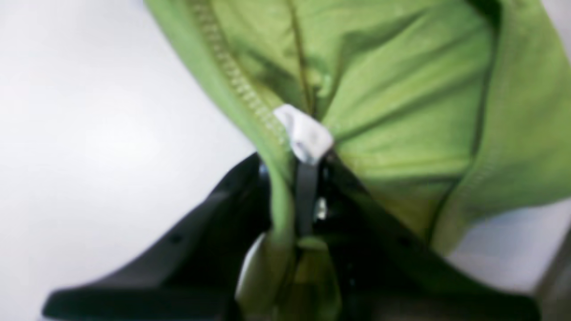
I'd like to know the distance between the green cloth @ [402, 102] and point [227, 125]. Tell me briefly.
8.7 centimetres or so.
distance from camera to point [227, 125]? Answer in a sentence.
Point [227, 125] sits about 11.8 centimetres away.
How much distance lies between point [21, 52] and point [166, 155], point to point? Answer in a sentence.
It's about 7.8 centimetres.
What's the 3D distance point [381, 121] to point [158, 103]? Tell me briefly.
approx 10.7 centimetres
